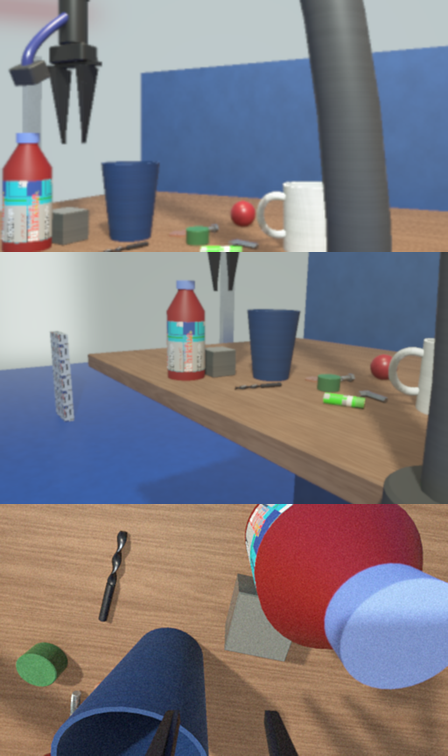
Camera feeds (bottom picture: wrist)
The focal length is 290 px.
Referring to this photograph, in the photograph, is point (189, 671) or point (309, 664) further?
point (309, 664)

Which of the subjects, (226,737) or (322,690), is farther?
(226,737)

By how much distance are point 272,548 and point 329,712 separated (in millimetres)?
228

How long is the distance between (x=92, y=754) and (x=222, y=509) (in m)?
0.185

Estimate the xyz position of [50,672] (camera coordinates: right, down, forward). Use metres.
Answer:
(-0.147, 0.036, 0.242)

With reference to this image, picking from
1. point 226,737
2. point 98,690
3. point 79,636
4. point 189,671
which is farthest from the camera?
point 226,737

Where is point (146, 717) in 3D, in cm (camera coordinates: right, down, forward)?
(-6.3, 7.0, 23.2)

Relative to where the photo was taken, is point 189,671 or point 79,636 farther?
point 79,636

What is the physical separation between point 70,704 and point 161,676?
0.170 metres

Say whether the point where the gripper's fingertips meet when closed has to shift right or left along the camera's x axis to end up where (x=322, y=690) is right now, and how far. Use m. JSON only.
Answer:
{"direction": "right", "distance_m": 0.093}

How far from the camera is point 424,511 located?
0.199m

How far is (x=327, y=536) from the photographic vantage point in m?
0.089

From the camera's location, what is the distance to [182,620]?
0.792 ft

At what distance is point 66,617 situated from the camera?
0.242 metres

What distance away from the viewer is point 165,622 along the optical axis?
0.242 m

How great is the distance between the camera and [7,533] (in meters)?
0.212

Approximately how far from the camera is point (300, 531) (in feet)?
0.315

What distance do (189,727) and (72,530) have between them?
0.545ft

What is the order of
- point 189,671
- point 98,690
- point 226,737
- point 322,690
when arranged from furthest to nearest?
point 226,737, point 322,690, point 189,671, point 98,690

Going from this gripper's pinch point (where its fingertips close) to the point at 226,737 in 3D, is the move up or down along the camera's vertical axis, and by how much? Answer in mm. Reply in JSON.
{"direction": "down", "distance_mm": 83}

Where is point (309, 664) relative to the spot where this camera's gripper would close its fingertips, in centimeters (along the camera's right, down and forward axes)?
(7.7, 0.1, 15.7)

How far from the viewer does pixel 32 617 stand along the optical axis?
9.56 inches

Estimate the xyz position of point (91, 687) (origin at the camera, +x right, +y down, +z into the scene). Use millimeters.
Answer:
(-127, 55, 275)

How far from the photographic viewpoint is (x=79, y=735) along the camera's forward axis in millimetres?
175

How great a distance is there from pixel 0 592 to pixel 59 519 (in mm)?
84

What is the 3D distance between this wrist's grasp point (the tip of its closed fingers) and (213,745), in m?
0.226

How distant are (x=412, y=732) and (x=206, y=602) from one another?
0.250 metres
